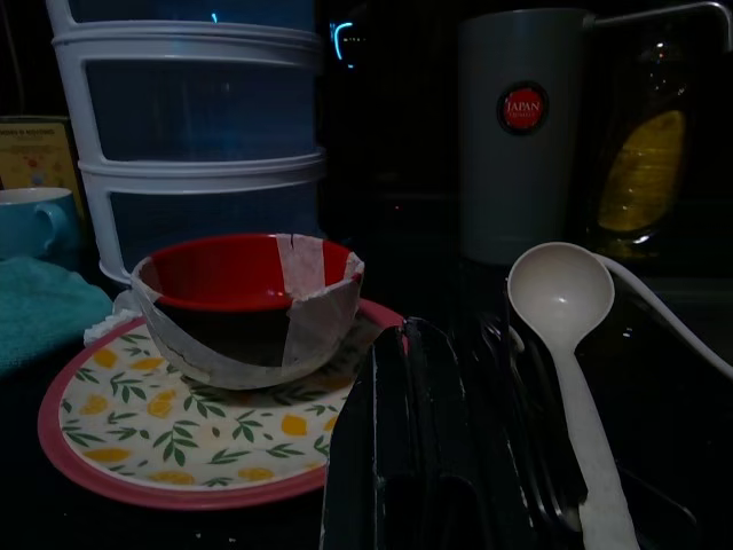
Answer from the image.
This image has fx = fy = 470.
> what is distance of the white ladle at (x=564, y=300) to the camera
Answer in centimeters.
Depth: 33.1 cm.
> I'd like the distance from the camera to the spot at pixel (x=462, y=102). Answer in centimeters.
Roughly 46.6 cm.
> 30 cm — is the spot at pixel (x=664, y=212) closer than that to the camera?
no
